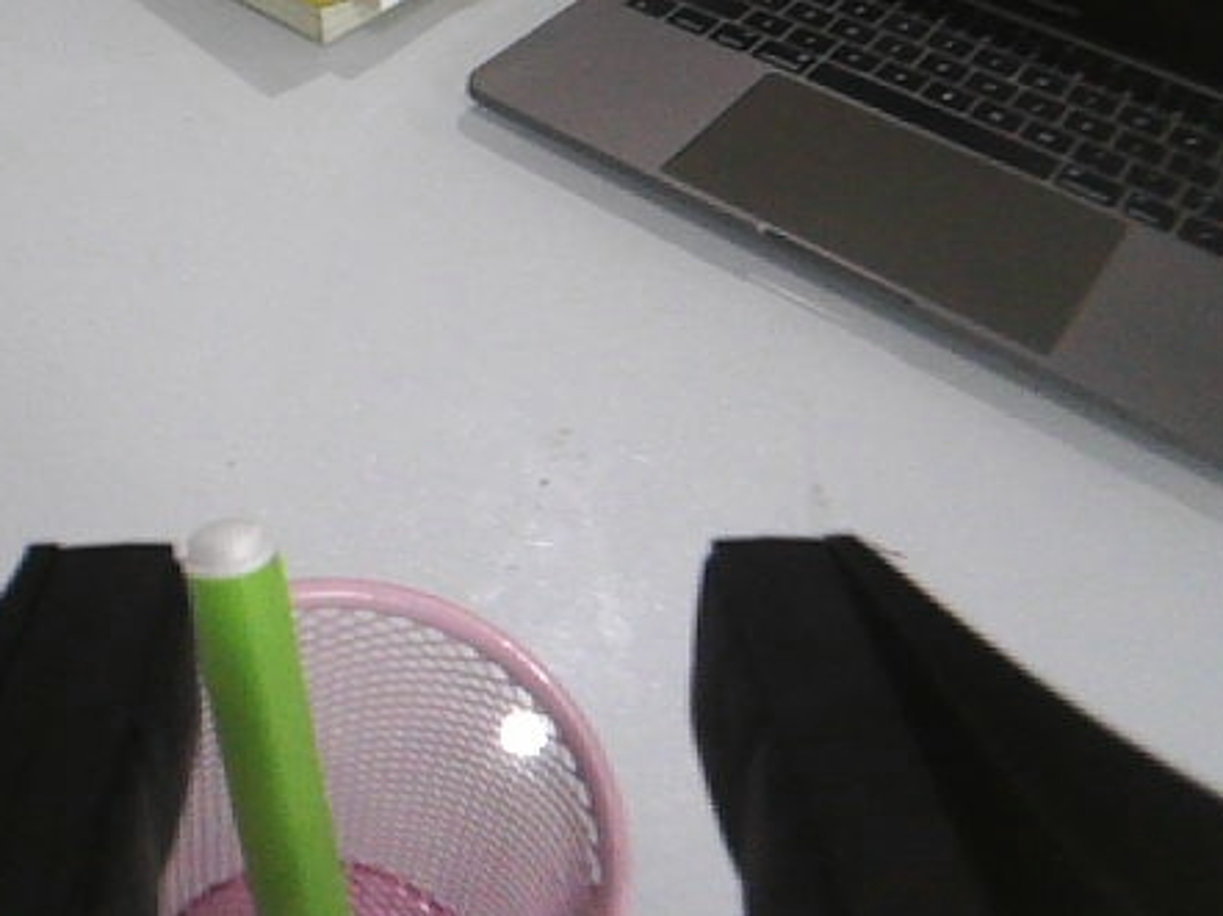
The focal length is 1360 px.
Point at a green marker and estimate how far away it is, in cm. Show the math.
Pixel: (244, 624)
Edges: (226, 758), (313, 741)
Size in the image = sqrt((313 - 226)**2 + (758 - 741)**2) = 89 px
Physical size ~ 1.4 cm
Depth = focal length * physical size / size in the image = 1360 * 1.4 / 89 = 21.4 cm
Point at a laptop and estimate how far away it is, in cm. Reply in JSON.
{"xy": [978, 51], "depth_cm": 53.5}
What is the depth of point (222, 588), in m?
0.205
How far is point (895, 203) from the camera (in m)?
0.460
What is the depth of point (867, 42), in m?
0.536
